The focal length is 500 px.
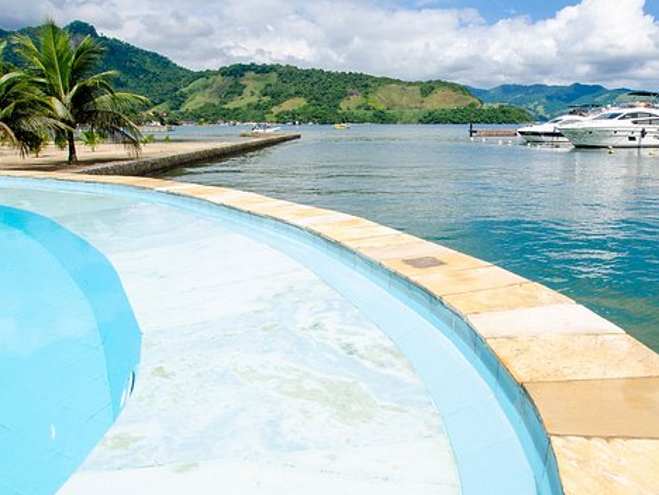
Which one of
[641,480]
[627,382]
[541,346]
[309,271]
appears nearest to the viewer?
[641,480]

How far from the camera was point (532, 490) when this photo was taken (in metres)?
1.95

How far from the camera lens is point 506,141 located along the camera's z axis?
5726cm

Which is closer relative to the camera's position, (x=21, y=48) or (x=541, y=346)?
(x=541, y=346)

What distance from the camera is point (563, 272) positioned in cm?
715

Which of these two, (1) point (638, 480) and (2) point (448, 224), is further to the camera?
(2) point (448, 224)

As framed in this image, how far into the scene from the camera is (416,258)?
465 cm

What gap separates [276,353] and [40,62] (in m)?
19.1

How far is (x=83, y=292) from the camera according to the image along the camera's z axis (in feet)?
16.6

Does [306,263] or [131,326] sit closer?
[131,326]

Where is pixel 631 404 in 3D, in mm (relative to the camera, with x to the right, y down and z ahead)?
(1385, 716, 2132)

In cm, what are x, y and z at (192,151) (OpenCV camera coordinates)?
(-710, -506, 2803)

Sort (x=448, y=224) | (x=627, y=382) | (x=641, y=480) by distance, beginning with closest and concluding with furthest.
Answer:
(x=641, y=480) → (x=627, y=382) → (x=448, y=224)

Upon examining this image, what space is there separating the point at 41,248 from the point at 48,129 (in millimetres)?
12262

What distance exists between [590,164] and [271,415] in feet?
97.1

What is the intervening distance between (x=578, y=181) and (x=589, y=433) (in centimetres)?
2047

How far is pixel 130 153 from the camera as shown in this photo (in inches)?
970

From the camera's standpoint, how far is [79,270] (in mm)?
5817

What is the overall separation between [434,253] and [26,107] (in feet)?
54.1

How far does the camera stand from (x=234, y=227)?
23.9ft

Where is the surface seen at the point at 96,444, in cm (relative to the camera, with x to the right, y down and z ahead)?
(-111, 96, 258)

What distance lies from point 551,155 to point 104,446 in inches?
1454

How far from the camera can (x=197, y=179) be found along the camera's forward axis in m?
20.3
